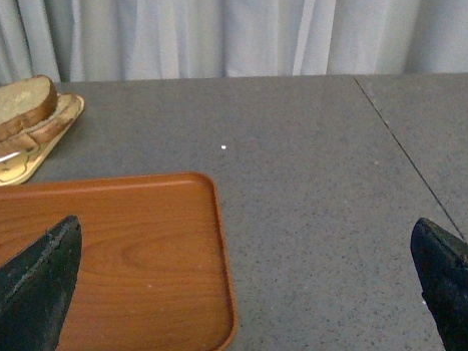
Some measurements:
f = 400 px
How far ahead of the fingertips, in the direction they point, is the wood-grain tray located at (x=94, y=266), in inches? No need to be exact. About 7in, forward only.
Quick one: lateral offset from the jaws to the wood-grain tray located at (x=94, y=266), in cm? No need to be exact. It's 12cm left.
